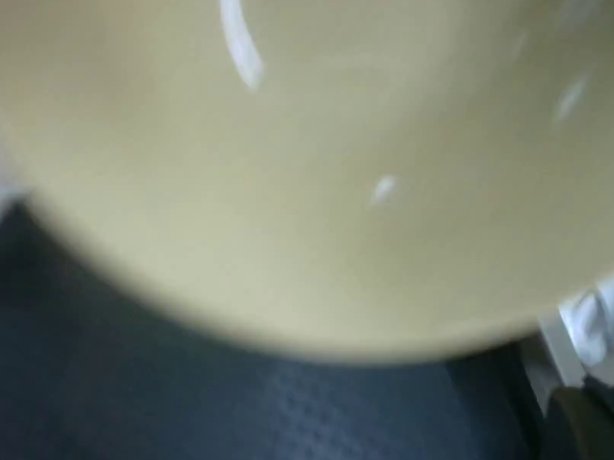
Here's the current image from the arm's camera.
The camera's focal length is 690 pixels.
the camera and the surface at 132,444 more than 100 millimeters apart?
yes
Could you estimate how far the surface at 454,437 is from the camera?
408 millimeters
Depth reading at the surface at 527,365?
415 millimeters
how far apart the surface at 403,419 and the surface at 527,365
84 millimeters
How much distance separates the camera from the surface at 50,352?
368 millimeters
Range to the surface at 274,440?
382 millimeters
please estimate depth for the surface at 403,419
402 millimeters
